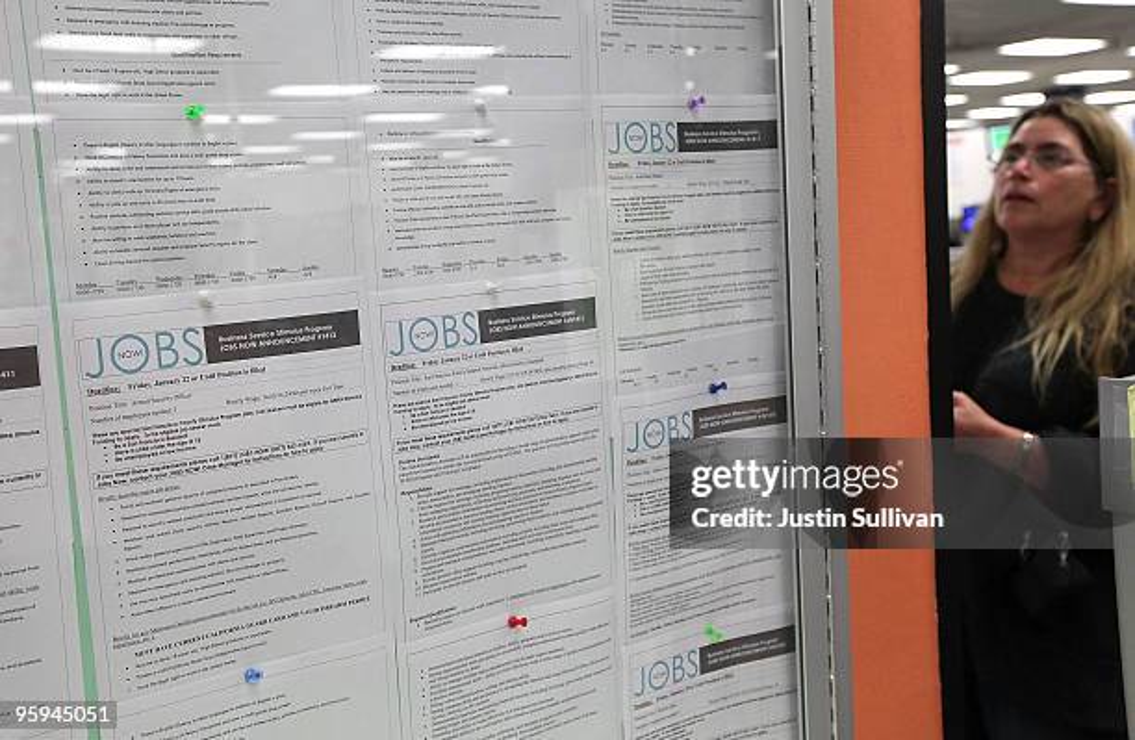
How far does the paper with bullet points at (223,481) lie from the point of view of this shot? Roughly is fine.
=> 1.3 metres.
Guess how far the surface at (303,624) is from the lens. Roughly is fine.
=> 1.3 metres.
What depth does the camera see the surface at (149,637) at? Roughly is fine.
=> 1.3 metres.
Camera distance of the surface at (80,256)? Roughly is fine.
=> 1.2 metres.
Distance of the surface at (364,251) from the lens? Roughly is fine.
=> 1.4 metres.
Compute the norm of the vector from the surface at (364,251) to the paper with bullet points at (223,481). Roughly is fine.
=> 0.2 metres.
